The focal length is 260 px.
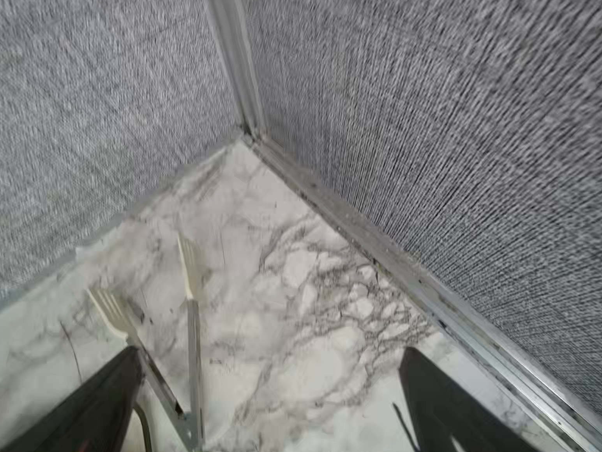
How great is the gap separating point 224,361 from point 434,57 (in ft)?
1.219

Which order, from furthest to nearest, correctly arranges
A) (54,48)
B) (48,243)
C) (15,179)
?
(48,243)
(15,179)
(54,48)

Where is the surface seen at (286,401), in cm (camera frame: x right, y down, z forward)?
(-1.8, 19.1, 31.3)

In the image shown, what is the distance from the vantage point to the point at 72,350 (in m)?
0.339

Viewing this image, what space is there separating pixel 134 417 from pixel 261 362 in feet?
0.529

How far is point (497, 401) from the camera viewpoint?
309 mm

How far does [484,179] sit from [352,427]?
0.273 meters

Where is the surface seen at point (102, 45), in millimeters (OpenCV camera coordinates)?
(-253, -216, 298)

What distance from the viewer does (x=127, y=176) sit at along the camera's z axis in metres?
0.428

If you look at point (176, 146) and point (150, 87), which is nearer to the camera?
point (150, 87)

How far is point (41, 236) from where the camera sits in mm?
383

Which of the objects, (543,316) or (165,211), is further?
(165,211)

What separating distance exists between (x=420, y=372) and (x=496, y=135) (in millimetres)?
210

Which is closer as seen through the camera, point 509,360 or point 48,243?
point 509,360

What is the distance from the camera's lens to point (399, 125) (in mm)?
289

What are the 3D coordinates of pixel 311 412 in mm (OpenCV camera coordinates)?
(9, 197, 309)

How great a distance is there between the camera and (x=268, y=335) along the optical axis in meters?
0.344

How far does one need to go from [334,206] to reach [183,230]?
0.858ft

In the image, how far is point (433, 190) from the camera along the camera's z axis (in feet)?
1.030

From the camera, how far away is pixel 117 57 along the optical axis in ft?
1.037

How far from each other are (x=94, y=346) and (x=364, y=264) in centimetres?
39.1

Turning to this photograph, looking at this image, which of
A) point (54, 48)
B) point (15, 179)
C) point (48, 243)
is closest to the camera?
point (54, 48)

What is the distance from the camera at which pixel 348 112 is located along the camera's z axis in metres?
0.334
